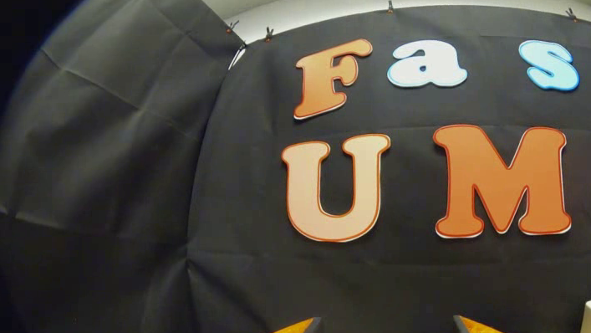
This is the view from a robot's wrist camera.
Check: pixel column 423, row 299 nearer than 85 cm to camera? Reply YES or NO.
YES

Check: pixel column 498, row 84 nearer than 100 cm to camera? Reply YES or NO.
YES

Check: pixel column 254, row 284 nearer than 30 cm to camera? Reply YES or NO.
NO

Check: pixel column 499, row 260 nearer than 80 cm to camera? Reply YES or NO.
YES

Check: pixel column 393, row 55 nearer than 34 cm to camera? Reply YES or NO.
NO

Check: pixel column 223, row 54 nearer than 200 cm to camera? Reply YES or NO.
YES

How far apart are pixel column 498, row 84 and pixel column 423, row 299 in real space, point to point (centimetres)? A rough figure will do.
Close to 74 cm.

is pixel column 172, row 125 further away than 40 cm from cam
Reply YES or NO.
YES

